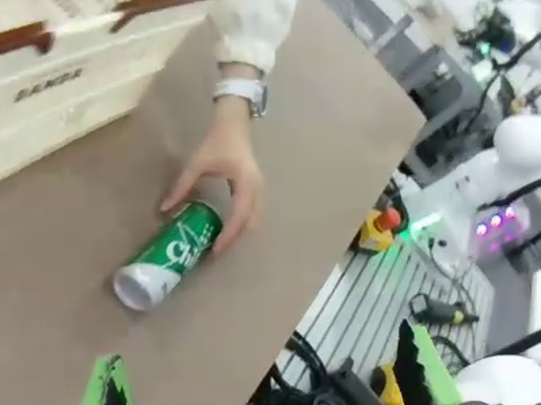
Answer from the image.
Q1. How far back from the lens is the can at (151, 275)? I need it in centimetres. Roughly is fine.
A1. 45cm

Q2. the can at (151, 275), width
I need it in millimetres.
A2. 45mm

